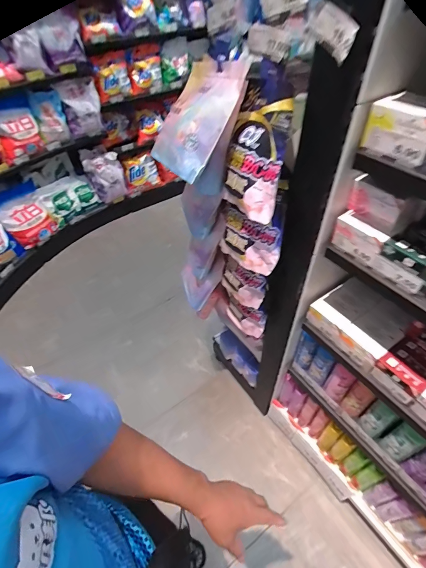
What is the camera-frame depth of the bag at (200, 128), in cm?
61.0
